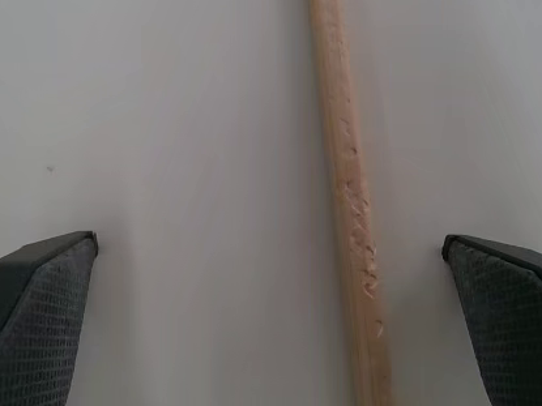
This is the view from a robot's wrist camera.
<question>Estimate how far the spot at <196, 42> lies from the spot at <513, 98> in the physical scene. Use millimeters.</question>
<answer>approx 69 millimeters</answer>
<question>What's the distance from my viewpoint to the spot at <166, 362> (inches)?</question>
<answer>I'd estimate 3.9 inches.</answer>
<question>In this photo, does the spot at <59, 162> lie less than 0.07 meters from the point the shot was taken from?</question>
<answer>No.</answer>
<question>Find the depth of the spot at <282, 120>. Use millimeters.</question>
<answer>Maybe 110 millimeters.</answer>
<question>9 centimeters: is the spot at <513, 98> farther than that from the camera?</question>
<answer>Yes.</answer>
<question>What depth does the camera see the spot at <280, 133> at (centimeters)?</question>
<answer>The depth is 10.9 centimeters.</answer>
